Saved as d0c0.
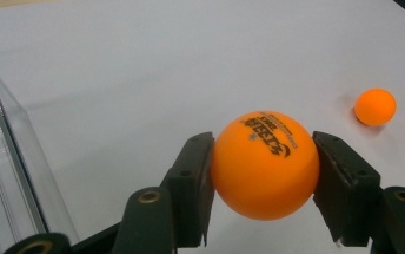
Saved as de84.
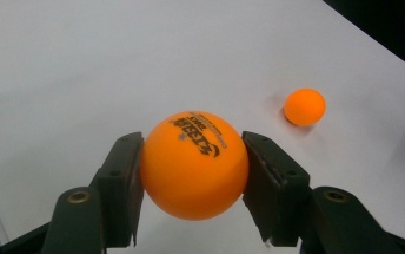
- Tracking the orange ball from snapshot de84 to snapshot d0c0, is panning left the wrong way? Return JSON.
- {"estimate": "yes"}
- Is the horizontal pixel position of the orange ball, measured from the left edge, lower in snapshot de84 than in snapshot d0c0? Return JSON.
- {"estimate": "yes"}
